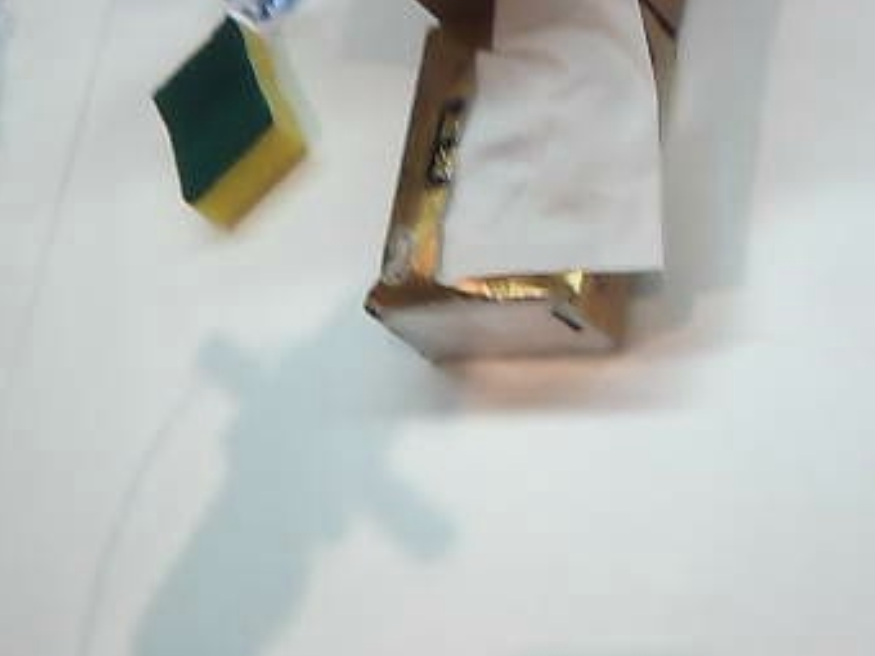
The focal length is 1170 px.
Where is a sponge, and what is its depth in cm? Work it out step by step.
Pixel: (235, 129)
Edge pixels: (178, 172), (274, 79)
Size in pixels = sqrt((274 - 178)**2 + (172 - 79)**2) = 134 px
Physical size ~ 7.5 cm
Distance from the camera = focal length * physical size / size in pixels = 1170 * 7.5 / 134 = 65.5 cm
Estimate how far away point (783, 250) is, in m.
0.44
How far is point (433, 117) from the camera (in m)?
0.48
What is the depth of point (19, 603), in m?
0.69
